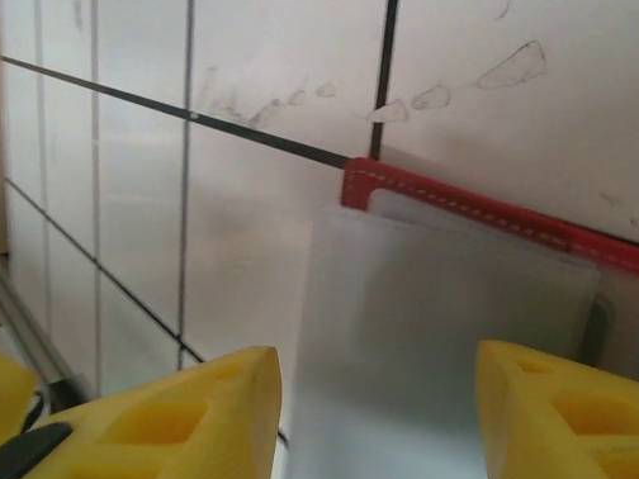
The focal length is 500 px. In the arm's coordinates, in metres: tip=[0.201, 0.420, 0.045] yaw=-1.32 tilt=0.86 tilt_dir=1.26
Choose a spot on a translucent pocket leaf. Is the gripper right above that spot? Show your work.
Translucent pocket leaf: at (443, 307)
Spot straight below the gripper: (445, 338)
Error right in the picture: about 0.000 m
Error up in the picture: about 0.007 m
Picture right, in the arm's axes = (cos(yaw), sin(yaw)) = (cos(-1.32), sin(-1.32)) = (0.248, -0.969)
Picture up, in the arm's axes = (-sin(yaw), cos(yaw)) = (0.969, 0.248)
Move = error right * picture right + error up * picture up = 0.000 * (0.248, -0.969) + 0.007 * (0.969, 0.248) = (0.007, 0.002) m
Goal = tip + move = (0.201, 0.420) + (0.007, 0.002) = (0.208, 0.422) m
Distance to move = sqrt(0.007^2 + 0.002^2) = 0.007 m
Lined up (within 0.02 m)? 0.007 < 0.02, so yes
